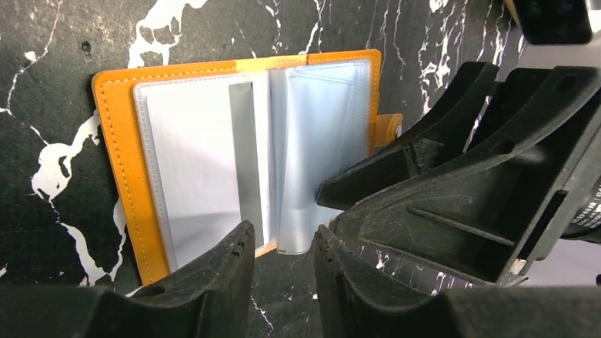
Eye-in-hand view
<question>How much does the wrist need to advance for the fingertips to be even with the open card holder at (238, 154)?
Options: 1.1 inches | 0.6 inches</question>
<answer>1.1 inches</answer>
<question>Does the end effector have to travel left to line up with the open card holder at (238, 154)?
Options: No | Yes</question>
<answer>Yes</answer>
